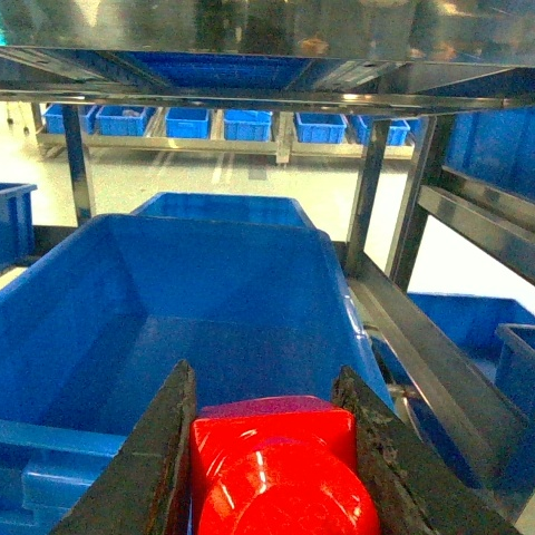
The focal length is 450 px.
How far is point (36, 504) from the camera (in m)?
0.249
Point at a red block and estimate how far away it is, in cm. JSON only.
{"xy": [275, 469], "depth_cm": 6.6}
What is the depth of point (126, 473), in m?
0.067
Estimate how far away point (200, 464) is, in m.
0.078
